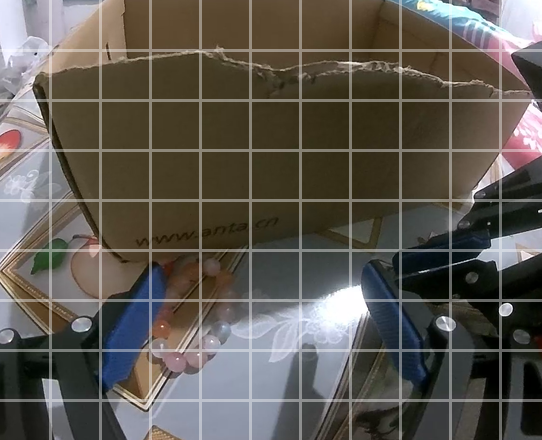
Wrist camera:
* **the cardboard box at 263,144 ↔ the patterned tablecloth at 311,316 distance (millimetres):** 92
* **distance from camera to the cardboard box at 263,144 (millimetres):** 110
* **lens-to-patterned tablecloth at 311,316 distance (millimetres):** 148
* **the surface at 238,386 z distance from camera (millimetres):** 122
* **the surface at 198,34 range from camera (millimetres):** 243
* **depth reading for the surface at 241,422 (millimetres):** 111
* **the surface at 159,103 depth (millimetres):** 82
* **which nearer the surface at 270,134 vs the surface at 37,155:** surface at 270,134
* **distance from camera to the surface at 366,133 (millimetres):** 121
